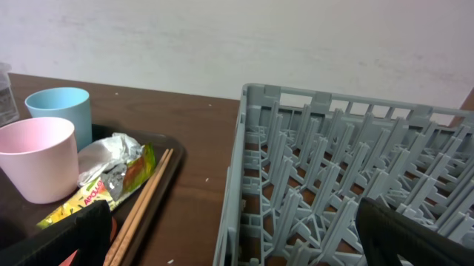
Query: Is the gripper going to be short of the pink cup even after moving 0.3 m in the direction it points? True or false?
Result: False
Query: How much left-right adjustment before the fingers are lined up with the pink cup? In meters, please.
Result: 0.193 to the left
